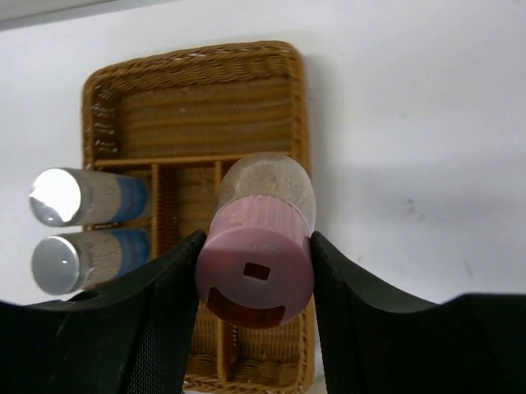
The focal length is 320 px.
Prompt: Tell me the distance between the camera and the cap at (55, 196).
Response: The depth is 30.5 cm.

Prompt: What's the grasp width for the pink-capped bottle?
Response: Around 3.9 cm across.

Prompt: camera to the pink-capped bottle distance pls
Response: Estimated at 12.0 cm.

Prompt: I want to know how far the tray is from the camera.
Response: Close to 44.2 cm.

Prompt: Between the cap at (55, 196) and the tray at (173, 118), what's the distance?
Response: It's about 18.8 cm.

